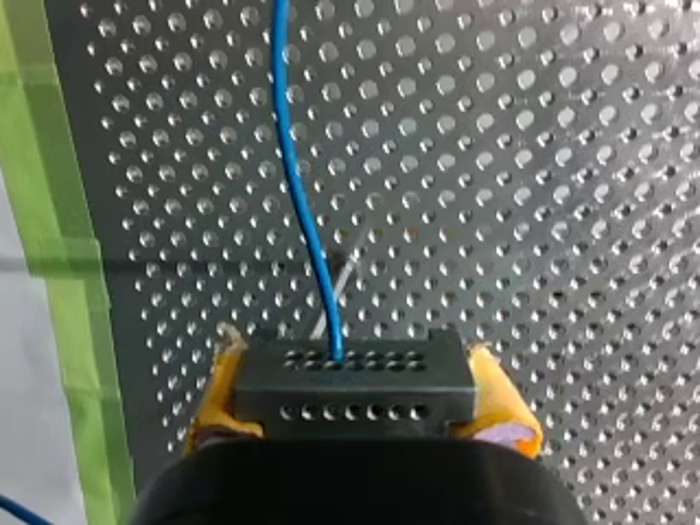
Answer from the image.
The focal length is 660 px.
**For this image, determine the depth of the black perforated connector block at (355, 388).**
10.6 cm

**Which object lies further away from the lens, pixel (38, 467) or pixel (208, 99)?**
Pixel (38, 467)

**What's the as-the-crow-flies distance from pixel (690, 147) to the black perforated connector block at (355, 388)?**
29.4 cm

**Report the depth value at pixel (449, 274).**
37.6 cm

